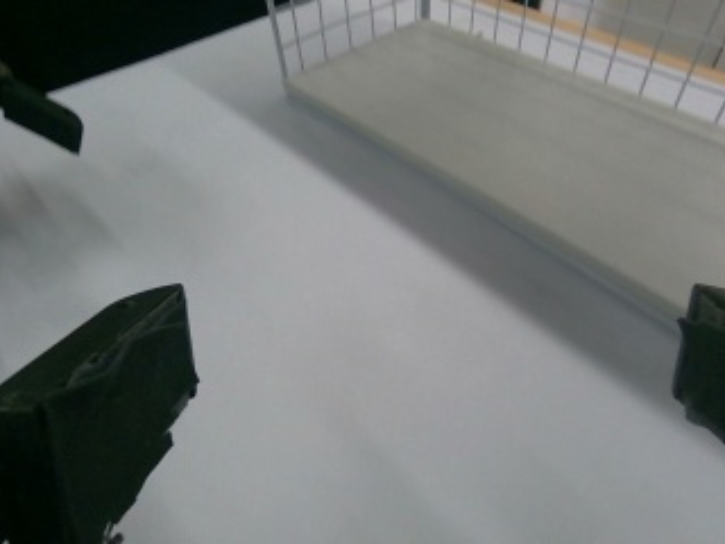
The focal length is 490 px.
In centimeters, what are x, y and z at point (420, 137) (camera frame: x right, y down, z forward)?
(3.7, -8.6, 31.2)

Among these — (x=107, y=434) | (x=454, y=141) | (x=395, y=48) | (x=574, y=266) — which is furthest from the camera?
(x=395, y=48)

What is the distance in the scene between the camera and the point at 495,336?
22.8 cm

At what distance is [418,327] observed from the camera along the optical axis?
23.6 cm

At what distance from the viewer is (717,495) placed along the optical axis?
0.174 metres

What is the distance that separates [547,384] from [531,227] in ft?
0.285

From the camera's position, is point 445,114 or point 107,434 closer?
point 107,434

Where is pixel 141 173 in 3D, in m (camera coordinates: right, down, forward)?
(-0.146, -0.066, 0.335)

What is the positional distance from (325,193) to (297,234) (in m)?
0.036

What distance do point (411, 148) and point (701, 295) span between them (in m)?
0.241

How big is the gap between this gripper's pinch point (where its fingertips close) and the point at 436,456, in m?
0.108

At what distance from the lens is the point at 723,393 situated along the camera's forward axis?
74mm

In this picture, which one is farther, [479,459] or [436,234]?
[436,234]

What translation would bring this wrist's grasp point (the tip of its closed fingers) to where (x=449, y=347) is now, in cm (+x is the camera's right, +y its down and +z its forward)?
(2.6, 2.9, 11.5)

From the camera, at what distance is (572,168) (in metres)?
0.282

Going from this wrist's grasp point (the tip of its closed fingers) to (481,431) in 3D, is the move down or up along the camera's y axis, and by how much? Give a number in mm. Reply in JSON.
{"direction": "down", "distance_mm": 59}

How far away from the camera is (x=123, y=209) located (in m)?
0.311

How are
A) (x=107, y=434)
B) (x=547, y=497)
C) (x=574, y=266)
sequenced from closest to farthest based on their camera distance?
(x=107, y=434) → (x=547, y=497) → (x=574, y=266)

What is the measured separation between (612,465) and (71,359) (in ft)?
0.625

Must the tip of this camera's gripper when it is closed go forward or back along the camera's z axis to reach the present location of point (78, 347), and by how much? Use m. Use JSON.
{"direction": "back", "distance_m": 0.043}

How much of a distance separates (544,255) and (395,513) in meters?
0.150

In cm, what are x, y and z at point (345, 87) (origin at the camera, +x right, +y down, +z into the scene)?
(-1.2, -13.5, 35.9)

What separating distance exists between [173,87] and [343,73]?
14.3 cm

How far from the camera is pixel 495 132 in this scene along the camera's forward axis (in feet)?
1.021

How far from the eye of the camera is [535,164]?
287 mm

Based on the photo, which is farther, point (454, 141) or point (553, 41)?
point (553, 41)

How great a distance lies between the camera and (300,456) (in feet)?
0.658
